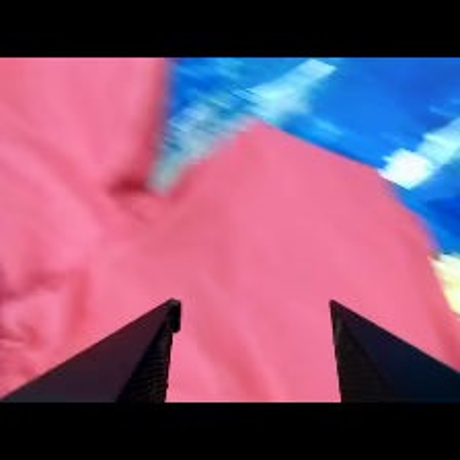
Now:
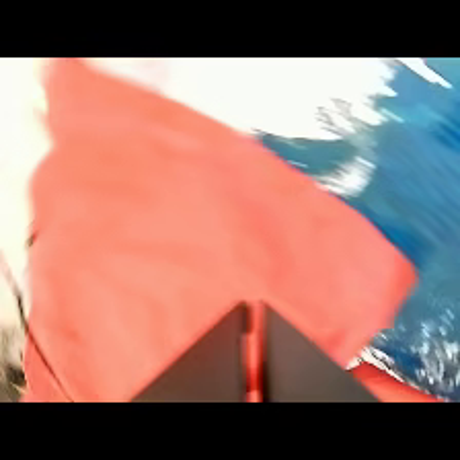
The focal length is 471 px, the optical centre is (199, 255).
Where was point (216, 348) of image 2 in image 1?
on the gripper
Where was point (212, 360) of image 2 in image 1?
on the gripper
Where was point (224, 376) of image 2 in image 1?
on the gripper
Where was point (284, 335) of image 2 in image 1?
on the gripper
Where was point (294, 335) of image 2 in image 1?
on the gripper
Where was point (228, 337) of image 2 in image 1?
on the gripper
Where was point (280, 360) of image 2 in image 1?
on the gripper
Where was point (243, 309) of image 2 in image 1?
on the gripper
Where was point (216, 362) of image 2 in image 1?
on the gripper
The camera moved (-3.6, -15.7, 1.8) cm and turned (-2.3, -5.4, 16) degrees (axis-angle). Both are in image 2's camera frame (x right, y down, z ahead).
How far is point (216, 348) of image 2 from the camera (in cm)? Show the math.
In image 1: it moves with the camera, so can't triangulate
Estimated depth ≈ 12.6 cm
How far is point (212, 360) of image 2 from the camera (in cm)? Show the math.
In image 1: it moves with the camera, so can't triangulate
Estimated depth ≈ 11.8 cm
